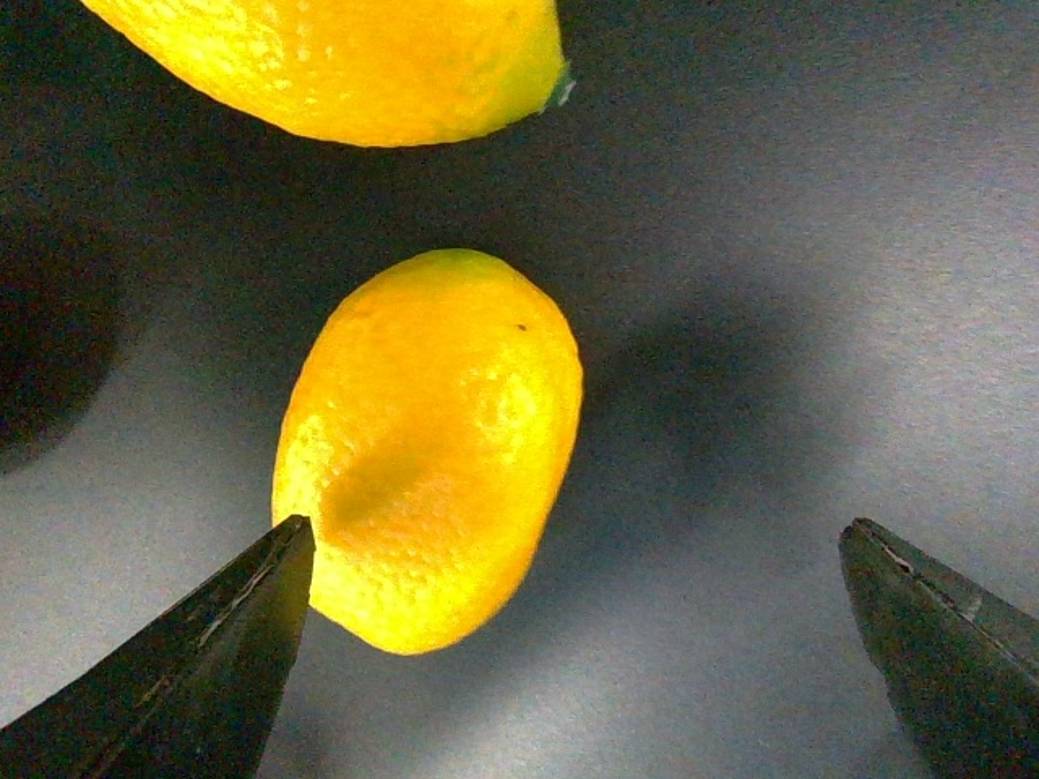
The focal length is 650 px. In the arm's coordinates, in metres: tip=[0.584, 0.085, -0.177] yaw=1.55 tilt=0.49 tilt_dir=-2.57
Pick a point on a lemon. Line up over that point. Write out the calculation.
Lemon: at (431, 447)
Going straight down, the gripper lands at: (618, 465)
Gap right in the picture ≈ -0.024 m
Gap up in the picture ≈ 0.013 m
Picture right, in the arm's axes = (cos(yaw), sin(yaw)) = (cos(1.55), sin(1.55)) = (0.021, 1.000)
Picture up, in the arm's axes = (-sin(yaw), cos(yaw)) = (-1.000, 0.021)
Move = gap right × picture right + gap up × picture up = -0.024 × (0.021, 1.000) + 0.013 × (-1.000, 0.021) = (-0.014, -0.024) m
Target = tip + move = (0.584, 0.085) + (-0.014, -0.024) = (0.570, 0.061) m
Distance to move = √((-0.014)² + (-0.024)²) = 0.028 m
Lined up to begin with (within 0.02 m)? 0.028 ≥ 0.02, so no
